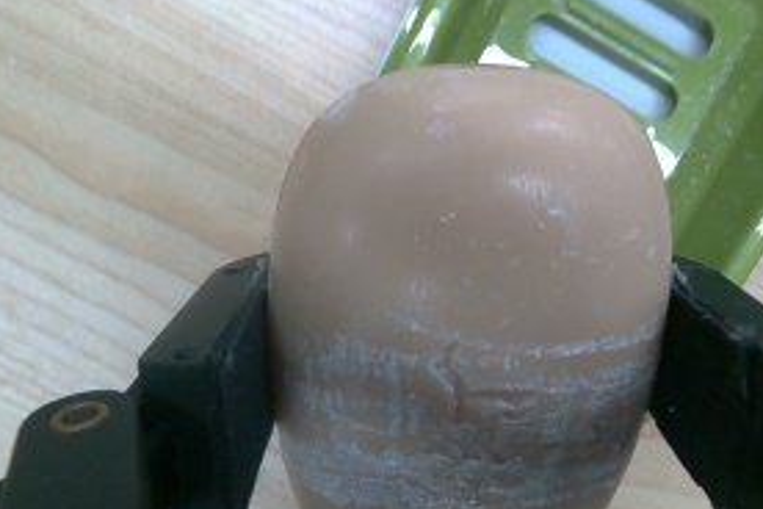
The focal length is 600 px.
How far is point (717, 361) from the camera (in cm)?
7.5
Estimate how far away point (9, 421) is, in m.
0.168
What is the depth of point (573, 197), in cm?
6.9
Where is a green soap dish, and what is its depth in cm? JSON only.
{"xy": [733, 37], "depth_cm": 14.1}
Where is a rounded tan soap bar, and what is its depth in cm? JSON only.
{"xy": [471, 239], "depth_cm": 6.9}
